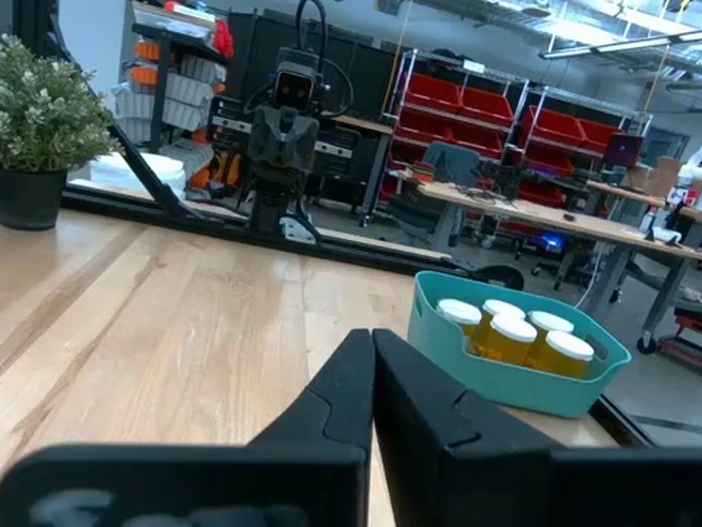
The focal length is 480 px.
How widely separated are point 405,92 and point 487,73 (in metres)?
0.84

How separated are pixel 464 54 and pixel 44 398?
17.675 feet

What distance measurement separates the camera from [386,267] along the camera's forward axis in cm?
78.9

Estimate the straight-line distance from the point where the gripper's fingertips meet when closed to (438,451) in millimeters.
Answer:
49

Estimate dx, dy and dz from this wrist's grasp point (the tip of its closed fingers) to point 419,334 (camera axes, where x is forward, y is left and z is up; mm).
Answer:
(372, -63, -52)

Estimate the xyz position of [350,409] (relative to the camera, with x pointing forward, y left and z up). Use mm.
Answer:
(67, 0, -21)

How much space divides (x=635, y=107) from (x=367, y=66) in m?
2.97

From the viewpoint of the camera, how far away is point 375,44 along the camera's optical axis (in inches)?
177.77

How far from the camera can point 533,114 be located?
180.80 inches

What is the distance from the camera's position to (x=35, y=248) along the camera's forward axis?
53.5 cm

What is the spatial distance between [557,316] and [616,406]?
0.360 ft

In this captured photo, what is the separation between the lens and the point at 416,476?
0.07m

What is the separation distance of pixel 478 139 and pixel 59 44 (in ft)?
14.41

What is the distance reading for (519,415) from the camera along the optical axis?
0.47 m

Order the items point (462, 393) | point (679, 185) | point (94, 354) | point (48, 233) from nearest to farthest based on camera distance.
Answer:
point (462, 393)
point (94, 354)
point (48, 233)
point (679, 185)

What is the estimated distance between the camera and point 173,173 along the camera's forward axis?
2.15 m

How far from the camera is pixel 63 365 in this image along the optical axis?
1.168ft

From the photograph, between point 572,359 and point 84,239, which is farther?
point 84,239

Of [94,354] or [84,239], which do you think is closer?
[94,354]

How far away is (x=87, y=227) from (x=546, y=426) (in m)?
0.61

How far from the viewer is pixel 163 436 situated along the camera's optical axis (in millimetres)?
317

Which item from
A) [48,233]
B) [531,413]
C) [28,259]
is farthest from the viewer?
[48,233]

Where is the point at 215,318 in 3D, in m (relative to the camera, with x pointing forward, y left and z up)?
(0.490, 0.143, -0.058)

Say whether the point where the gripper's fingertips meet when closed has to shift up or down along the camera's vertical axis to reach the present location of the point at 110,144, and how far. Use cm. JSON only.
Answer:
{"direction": "up", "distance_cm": 17.1}

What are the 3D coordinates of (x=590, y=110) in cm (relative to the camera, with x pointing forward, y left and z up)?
(485.4, -237.7, 152.6)

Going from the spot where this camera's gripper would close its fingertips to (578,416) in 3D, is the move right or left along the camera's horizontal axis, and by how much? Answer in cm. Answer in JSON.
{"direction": "right", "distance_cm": 21.7}

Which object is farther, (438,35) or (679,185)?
(438,35)
